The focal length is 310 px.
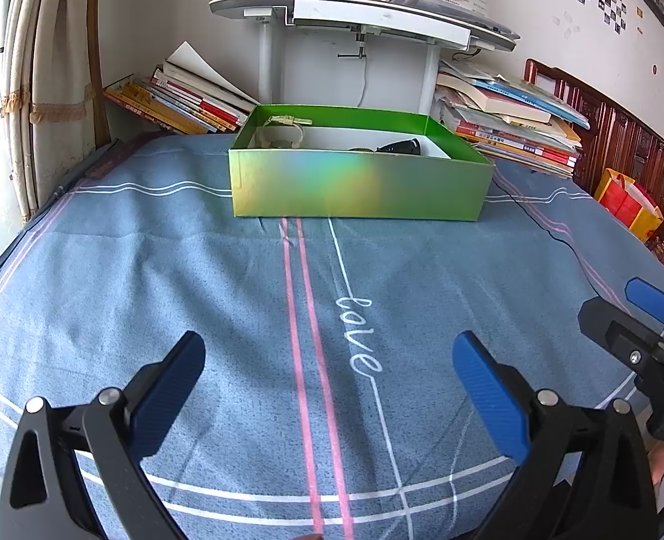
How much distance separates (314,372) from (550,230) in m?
0.36

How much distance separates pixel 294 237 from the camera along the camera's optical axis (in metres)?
0.28

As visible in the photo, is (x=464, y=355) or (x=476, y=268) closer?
(x=464, y=355)

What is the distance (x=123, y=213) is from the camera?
0.927 ft

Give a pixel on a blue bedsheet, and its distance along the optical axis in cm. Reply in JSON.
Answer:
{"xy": [228, 289], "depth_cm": 22.3}

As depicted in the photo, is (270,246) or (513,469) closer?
(513,469)

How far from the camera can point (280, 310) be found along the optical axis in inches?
8.43

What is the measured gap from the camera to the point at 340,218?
308 mm

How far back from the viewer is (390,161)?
0.875 feet

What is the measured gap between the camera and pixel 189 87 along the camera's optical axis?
401 mm

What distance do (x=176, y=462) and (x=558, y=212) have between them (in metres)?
0.53

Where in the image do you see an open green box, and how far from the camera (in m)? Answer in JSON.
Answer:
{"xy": [360, 189], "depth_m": 0.286}

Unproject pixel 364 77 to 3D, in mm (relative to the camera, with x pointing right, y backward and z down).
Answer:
(74, -576, -422)

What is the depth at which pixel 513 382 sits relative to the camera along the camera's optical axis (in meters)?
0.08

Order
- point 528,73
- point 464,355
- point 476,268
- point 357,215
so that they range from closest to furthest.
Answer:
point 464,355 < point 476,268 < point 357,215 < point 528,73

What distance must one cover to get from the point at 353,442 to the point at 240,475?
62mm

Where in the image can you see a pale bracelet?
(278, 135)

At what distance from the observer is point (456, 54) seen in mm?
493

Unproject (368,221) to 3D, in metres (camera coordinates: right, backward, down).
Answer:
(0.038, -0.309, -0.050)

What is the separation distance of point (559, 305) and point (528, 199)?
0.23 m
